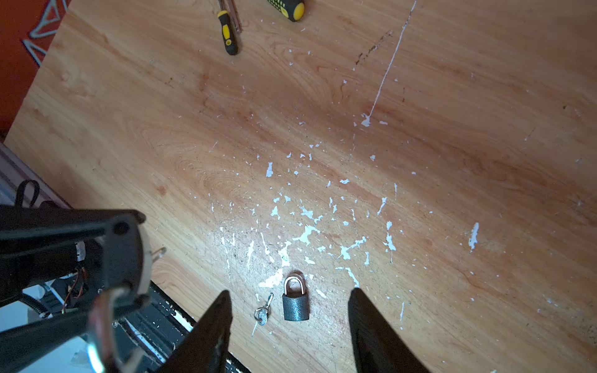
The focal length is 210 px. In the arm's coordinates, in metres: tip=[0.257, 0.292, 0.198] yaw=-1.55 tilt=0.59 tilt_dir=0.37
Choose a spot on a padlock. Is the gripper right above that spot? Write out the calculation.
Padlock: at (295, 302)
Going straight down, the gripper lands at: (321, 233)
Error right in the image ≈ -0.032 m
Error up in the image ≈ -0.078 m
Image right, in the arm's axes = (cos(yaw), sin(yaw)) = (cos(-1.55), sin(-1.55)) = (0.021, -1.000)
Image up, in the arm's axes = (-sin(yaw), cos(yaw)) = (1.000, 0.021)
Move = error right × image right + error up × image up = -0.032 × (0.021, -1.000) + (-0.078) × (1.000, 0.021) = (-0.079, 0.030) m
Target = tip + move = (0.257, 0.292) + (-0.079, 0.030) = (0.178, 0.322) m
Length of the move = √((-0.079)² + 0.030²) = 0.085 m
Lined up (within 0.02 m)? 0.085 ≥ 0.02, so no
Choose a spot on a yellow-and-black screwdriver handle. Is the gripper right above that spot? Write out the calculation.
Yellow-and-black screwdriver handle: at (229, 38)
Going straight down, the gripper lands at: (321, 233)
Error right in the image ≈ -0.125 m
Error up in the image ≈ 0.258 m
Image right, in the arm's axes = (cos(yaw), sin(yaw)) = (cos(-1.55), sin(-1.55)) = (0.021, -1.000)
Image up, in the arm's axes = (-sin(yaw), cos(yaw)) = (1.000, 0.021)
Move = error right × image right + error up × image up = -0.125 × (0.021, -1.000) + 0.258 × (1.000, 0.021) = (0.255, 0.130) m
Target = tip + move = (0.257, 0.292) + (0.255, 0.130) = (0.512, 0.422) m
Length of the move = √(0.255² + 0.130²) = 0.286 m
Lined up (within 0.02 m)? 0.286 ≥ 0.02, so no
